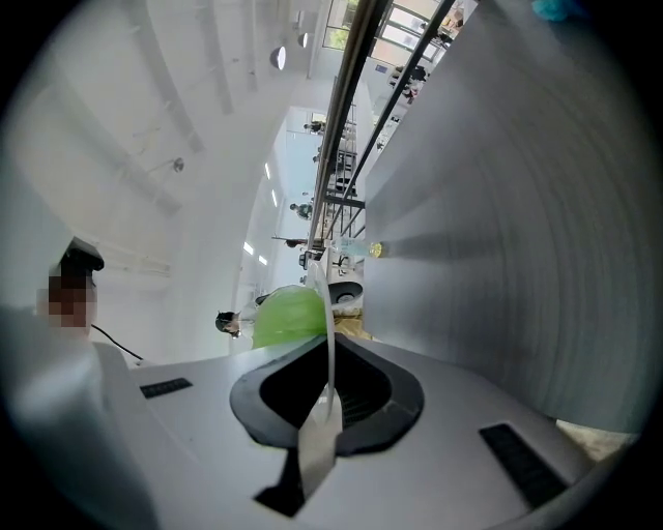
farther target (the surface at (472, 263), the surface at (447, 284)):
The surface at (447, 284)
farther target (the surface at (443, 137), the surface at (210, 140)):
The surface at (210, 140)
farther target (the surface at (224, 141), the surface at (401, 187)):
The surface at (224, 141)
